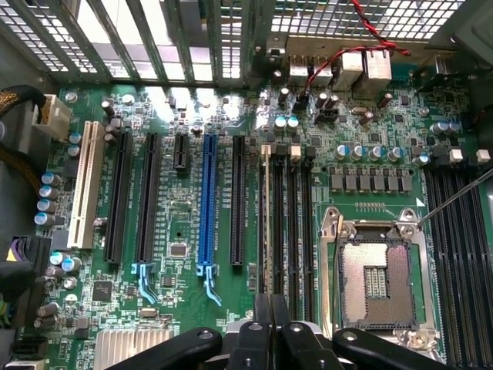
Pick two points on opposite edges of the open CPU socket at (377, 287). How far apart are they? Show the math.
Actual size ≈ 5.8 cm
Endpoints: (375, 239), (379, 328)
Size in the image = √((379 − 375)² + (328 − 239)²) = 89 px
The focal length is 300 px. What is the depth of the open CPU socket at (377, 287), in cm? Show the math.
Distance = focal length × actual size ÷ size in the image = 300 × 5.8 ÷ 89 = 19.6 cm
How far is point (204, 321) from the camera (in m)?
0.196
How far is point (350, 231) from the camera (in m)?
0.211
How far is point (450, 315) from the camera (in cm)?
20.3
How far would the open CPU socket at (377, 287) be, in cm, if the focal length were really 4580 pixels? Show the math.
Distance = focal length × actual size ÷ size in the image = 4580 × 5.8 ÷ 89 = 298.5 cm
